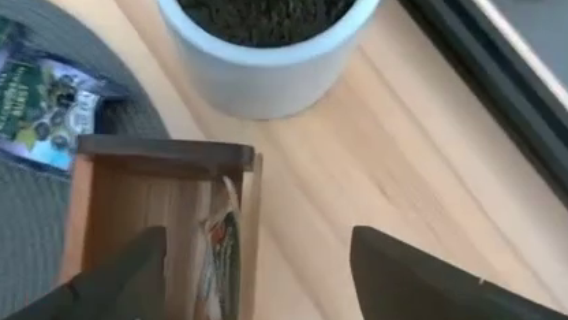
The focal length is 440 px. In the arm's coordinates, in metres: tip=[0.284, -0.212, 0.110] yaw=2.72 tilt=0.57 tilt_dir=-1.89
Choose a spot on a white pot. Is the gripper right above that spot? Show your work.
White pot: pixel (260, 84)
Where the gripper would land: (258, 255)
Error right in the picture ≈ 0.001 m
Error up in the picture ≈ 0.071 m
Picture right, in the arm's axes = (cos(yaw), sin(yaw)) = (cos(2.72), sin(2.72)) = (-0.912, 0.409)
Picture up, in the arm's axes = (-sin(yaw), cos(yaw)) = (-0.409, -0.912)
Move = error right × picture right + error up × picture up = 0.001 × (-0.912, 0.409) + 0.071 × (-0.409, -0.912) = (-0.030, -0.064) m
New position = tip + move = (0.284, -0.212) + (-0.030, -0.064) = (0.254, -0.276) m
Length of the move = √((-0.030)² + (-0.064)²) = 0.071 m
Lined up (within 0.02 m)? 0.071 ≥ 0.02, so no
